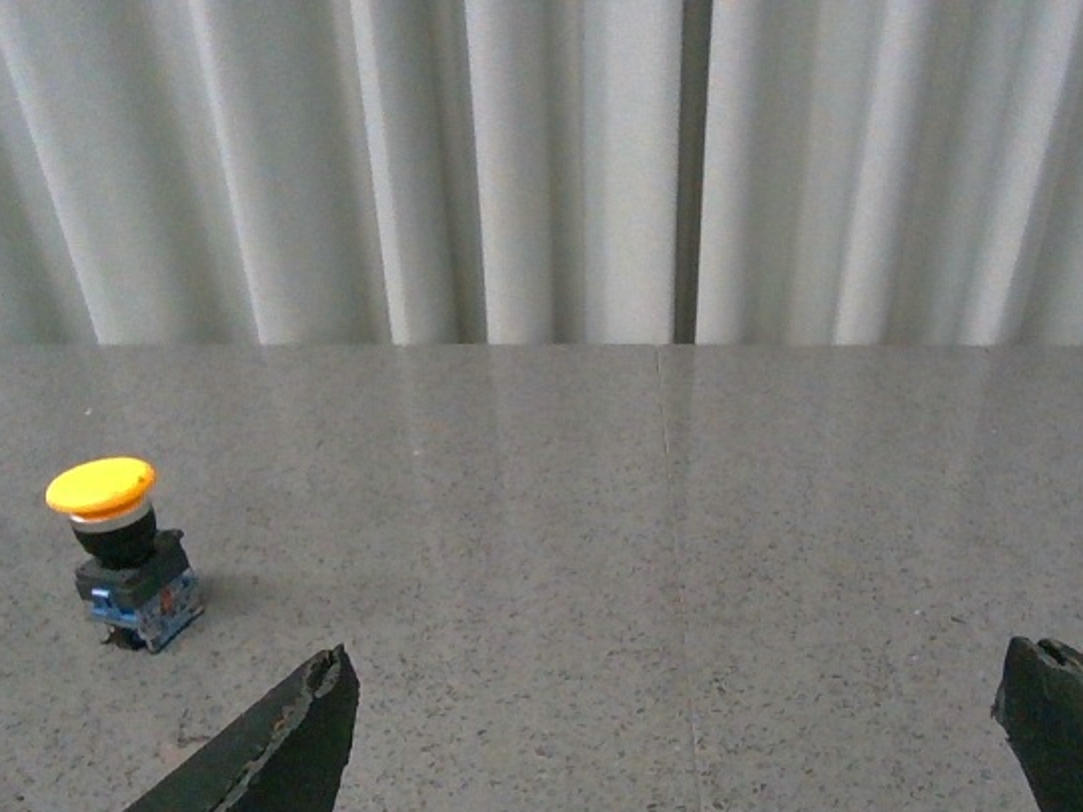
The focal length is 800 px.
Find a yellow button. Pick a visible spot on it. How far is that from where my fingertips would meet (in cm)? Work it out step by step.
Where the fingertips would meet: at (651, 668), depth ≈ 10.0 cm
Yellow button: at (101, 489), depth ≈ 31.0 cm
Forward = object depth − fingertip depth = 31.0 − 10.0 = 21.0 cm
Right of the fingertips ≈ -19.9 cm
Down from the fingertips ≈ -2.3 cm
Total distance = √(forward² + right² + down²) = √(21.0² + (-19.9)² + (-2.3)²) = 29.0 cm
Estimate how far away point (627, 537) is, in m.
0.418
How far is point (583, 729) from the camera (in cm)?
30.4
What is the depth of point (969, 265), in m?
0.672
